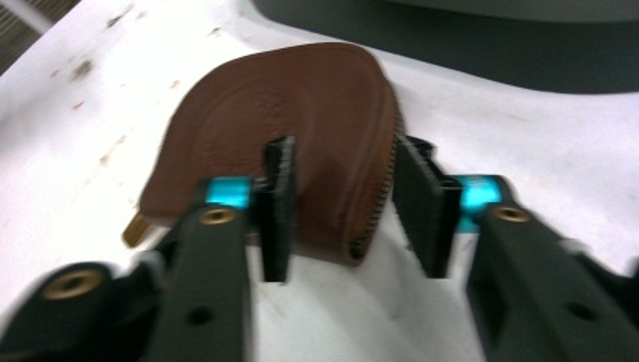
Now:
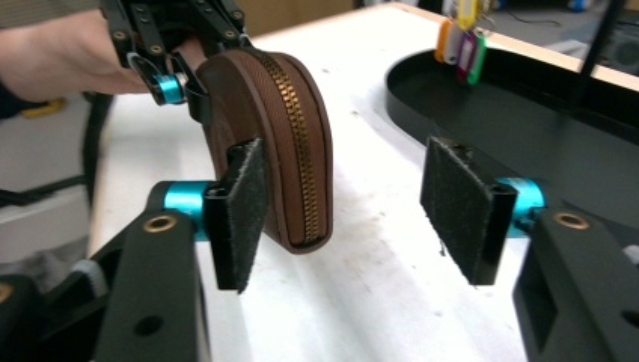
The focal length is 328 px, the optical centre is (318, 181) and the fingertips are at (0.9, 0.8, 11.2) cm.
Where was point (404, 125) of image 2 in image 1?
[284, 18]
